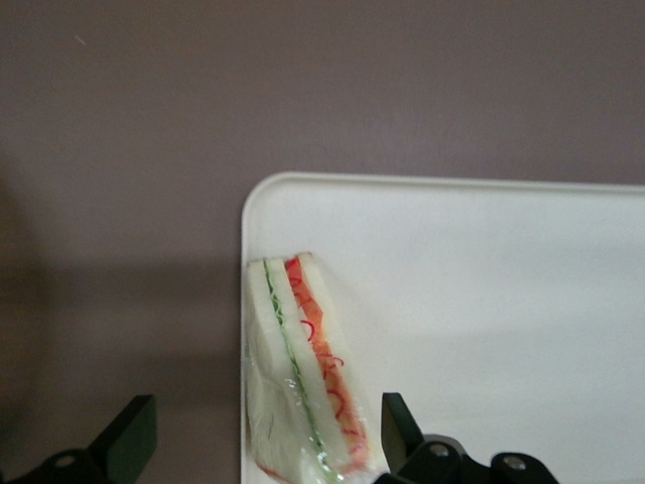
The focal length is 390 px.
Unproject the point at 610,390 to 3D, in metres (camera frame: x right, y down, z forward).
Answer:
(0.234, 0.118, 0.320)

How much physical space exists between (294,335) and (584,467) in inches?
10.82

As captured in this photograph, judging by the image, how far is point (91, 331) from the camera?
0.273 metres

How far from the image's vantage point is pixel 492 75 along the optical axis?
0.292m

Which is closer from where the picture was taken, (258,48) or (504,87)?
(258,48)

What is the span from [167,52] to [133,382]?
0.232 m

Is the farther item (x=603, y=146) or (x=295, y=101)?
(x=603, y=146)

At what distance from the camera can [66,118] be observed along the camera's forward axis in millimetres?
261

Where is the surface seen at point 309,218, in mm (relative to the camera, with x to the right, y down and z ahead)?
(-11, -21, 282)

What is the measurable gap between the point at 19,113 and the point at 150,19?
10.7cm

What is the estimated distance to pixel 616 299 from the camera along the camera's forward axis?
315 mm

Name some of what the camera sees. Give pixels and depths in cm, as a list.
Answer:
- sandwich (301, 373): 24.0 cm

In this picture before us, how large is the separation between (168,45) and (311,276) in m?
0.186

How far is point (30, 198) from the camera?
0.860ft

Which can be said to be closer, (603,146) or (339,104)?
(339,104)

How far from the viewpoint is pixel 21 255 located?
26.4 cm

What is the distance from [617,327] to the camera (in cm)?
31.6

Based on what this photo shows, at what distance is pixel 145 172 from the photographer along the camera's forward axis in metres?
0.270
